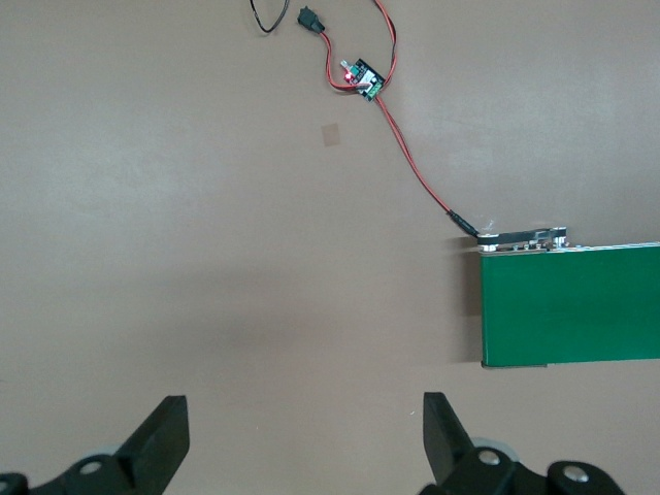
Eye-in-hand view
- Judging from the image, how far is the point at (425, 114) from the point at (605, 122) in m? Just the number.
= 0.24
- Judging from the image, how far is the point at (555, 196) from the point at (27, 330) in m? Just the number.
= 0.84
- Judging from the image, how far is the point at (168, 426) from the point at (336, 157) in m? Just the number.
= 0.48
- Check which of the point at (605, 122) and the point at (27, 330) is farther from the camera.
= point at (27, 330)
- depth of the point at (336, 157)
[m] Just the number.
= 0.57
- Give me the depth of the point at (425, 114). [m] Just the number.
= 0.55
- Is the camera more than 0.7 m away from the point at (555, 196)?
= no
